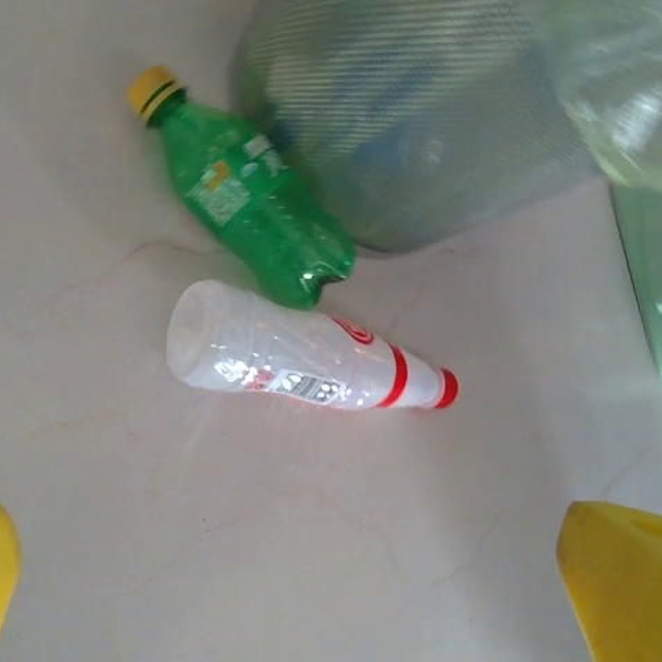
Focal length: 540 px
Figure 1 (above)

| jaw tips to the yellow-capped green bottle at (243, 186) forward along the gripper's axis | 23.1 centimeters |
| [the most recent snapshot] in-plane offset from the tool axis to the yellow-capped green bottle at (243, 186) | left by 2.2 centimeters / up by 1.5 centimeters |
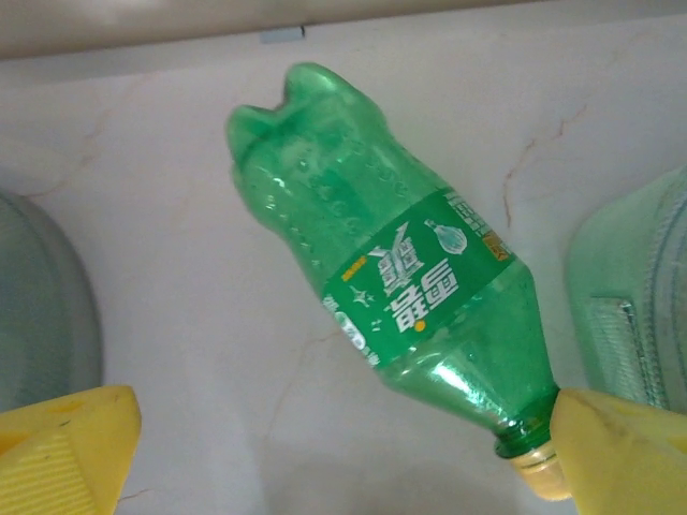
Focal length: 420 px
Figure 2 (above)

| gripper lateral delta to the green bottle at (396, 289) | right by 1.4 centimeters |
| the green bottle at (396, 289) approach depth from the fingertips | 3.5 centimeters |
